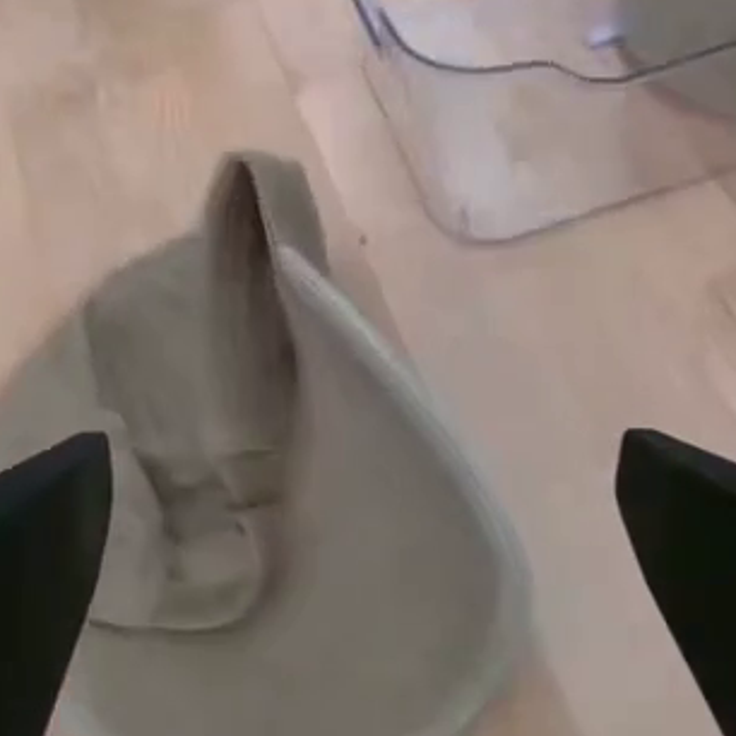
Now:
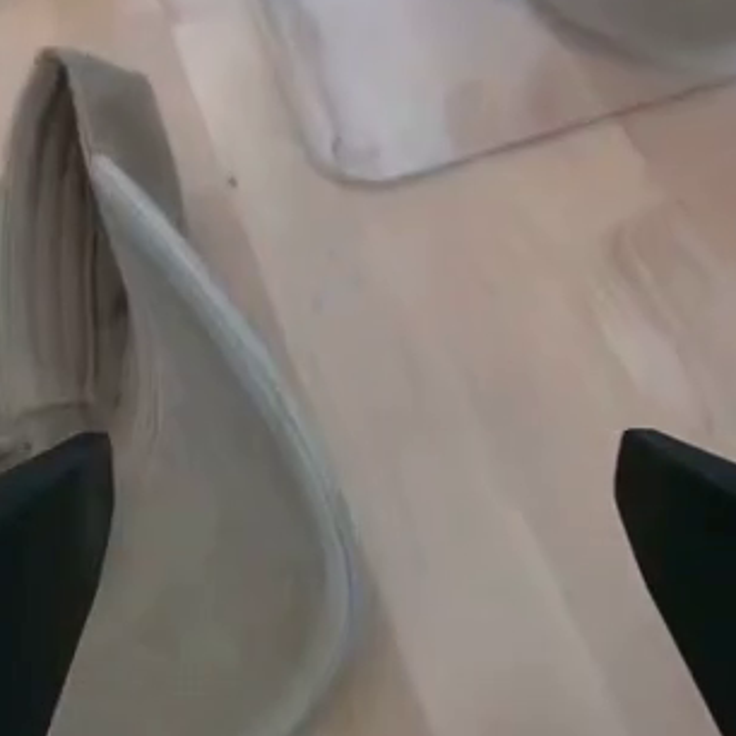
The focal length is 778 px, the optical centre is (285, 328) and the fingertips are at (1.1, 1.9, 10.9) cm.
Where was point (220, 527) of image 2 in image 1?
[395, 552]
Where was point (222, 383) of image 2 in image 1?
[399, 435]
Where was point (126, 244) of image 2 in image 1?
[306, 318]
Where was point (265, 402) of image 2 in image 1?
[444, 449]
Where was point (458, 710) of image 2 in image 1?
[605, 712]
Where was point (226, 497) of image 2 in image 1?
[400, 527]
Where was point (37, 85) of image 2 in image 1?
[222, 182]
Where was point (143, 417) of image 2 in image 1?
[322, 459]
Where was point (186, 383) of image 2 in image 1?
[367, 433]
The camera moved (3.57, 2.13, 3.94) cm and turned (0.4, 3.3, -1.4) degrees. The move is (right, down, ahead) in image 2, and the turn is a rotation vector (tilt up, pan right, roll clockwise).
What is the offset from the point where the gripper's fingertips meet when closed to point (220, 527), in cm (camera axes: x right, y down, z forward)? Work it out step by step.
In image 1: (395, 552)
Lens distortion: small
Corrected for the turn = (395, 552) rotated by (-0.4, -3.3, 1.4) degrees = (344, 559)
Parallax in x = 344 - 220 = 124 px
Pixels from centre = 344 - 285 = 59 px
Depth = (focal length * move right - pixels from centre * move ahead) / parallax = (778 * 3.57 - 59 * 3.94) / 124 = (2777.46 - 232.46) / 124 = 2545 / 124 = 20.5 cm
Right of the camera = (x - centre x) * depth / focal length = (220 - 285) * 20.5 / 778 = -1.7 cm
Down from the camera = (y - centre y) * depth / focal length = (527 - 328) * 20.5 / 778 = 5.2 cm
Offset = (right, down, depth) - fingertips = (-1.7, 5.2, 20.5) - (1.1, 1.9, 10.9) = (-2.8, 3.3, 9.6) cm
Between the fingers? no
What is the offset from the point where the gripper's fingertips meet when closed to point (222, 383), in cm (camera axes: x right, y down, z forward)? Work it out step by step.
In image 1: (399, 435)
Lens distortion: small
Corrected for the turn = (399, 435) rotated by (-0.4, -3.3, 1.4) degrees = (351, 442)
Parallax in x = 351 - 222 = 129 px
Pixels from centre = 351 - 285 = 66 px
Depth = (focal length * move right - pixels from centre * move ahead) / parallax = (778 * 3.57 - 66 * 3.94) / 129 = (2777.46 - 260.04) / 129 = 2517.42 / 129 = 19.5 cm
Right of the camera = (x - centre x) * depth / focal length = (222 - 285) * 19.5 / 778 = -1.6 cm
Down from the camera = (y - centre y) * depth / focal length = (383 - 328) * 19.5 / 778 = 1.4 cm
Offset = (right, down, depth) - fingertips = (-1.6, 1.4, 19.5) - (1.1, 1.9, 10.9) = (-2.7, -0.5, 8.6) cm
Between the fingers? no
